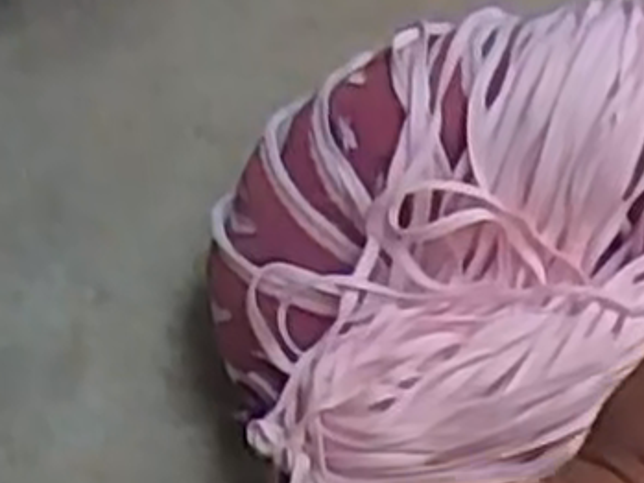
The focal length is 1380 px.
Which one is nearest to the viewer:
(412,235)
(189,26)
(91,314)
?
(412,235)

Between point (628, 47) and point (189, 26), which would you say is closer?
point (628, 47)

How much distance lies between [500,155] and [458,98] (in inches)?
1.75

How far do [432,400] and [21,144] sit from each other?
0.48m

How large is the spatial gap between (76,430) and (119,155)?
230 millimetres

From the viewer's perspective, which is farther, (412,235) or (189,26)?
(189,26)

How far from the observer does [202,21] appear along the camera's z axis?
3.494 feet

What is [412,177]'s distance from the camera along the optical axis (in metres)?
0.76

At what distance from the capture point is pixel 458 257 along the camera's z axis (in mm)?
747

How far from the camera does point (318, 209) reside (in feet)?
2.61

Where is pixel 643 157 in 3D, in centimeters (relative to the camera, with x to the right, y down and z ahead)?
(17.0, -4.4, 73.1)

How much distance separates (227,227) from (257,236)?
29mm

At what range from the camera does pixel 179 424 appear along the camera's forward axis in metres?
0.86

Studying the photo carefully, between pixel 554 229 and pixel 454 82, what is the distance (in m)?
0.10

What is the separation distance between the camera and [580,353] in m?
0.66

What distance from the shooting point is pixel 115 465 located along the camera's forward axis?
848 mm

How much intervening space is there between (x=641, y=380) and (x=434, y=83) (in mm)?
432

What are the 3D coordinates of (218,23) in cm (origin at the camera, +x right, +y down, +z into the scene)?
(-7.8, -16.5, 107.1)

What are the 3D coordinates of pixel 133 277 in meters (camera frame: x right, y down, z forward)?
(-0.129, 0.025, 0.954)

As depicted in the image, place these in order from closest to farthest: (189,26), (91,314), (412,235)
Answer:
(412,235)
(91,314)
(189,26)

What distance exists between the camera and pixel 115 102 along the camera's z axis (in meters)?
1.04

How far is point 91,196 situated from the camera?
3.238 feet
